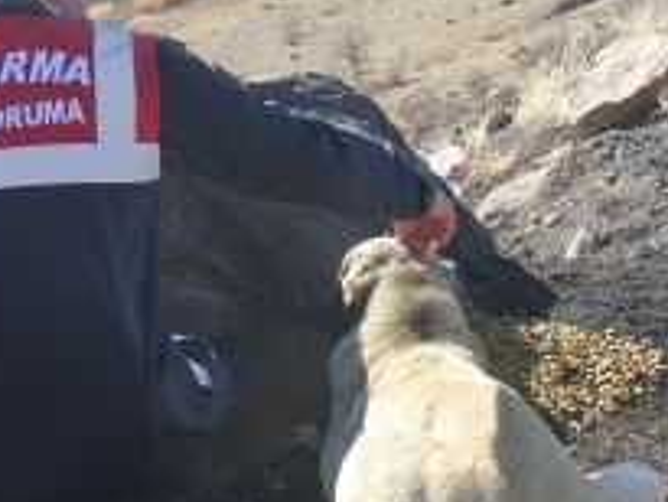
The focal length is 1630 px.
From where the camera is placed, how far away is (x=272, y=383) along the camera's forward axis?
498 cm

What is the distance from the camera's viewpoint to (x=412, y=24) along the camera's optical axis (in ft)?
93.2

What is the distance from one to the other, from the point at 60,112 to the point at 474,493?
121 cm

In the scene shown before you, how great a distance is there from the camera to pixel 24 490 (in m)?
3.67

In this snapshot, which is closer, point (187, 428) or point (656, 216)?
point (187, 428)

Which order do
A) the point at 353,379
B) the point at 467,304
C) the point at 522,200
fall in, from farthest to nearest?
the point at 522,200 > the point at 467,304 > the point at 353,379

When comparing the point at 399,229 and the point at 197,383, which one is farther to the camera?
the point at 399,229

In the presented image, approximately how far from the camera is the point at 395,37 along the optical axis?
89.4 feet

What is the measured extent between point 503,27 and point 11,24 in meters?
21.7

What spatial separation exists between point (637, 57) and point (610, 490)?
6.39 m

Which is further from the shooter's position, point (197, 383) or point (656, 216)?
point (656, 216)

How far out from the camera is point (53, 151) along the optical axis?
348cm

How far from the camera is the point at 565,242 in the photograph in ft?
24.8

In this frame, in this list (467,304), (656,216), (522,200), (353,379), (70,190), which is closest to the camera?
(70,190)

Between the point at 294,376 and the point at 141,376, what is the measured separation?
1.39 m

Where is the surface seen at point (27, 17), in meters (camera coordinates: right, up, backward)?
(-0.69, 0.53, -3.62)

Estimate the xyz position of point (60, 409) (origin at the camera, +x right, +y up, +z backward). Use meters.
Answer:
(-0.61, -0.35, -3.60)

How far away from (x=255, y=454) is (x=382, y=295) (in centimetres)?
59

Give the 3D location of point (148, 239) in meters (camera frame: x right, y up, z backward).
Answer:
(-0.42, 0.03, -3.71)

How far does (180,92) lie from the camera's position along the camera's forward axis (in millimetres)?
3695

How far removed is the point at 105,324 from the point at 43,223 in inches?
10.5

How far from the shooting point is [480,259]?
237 inches

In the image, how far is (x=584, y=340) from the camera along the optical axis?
214 inches
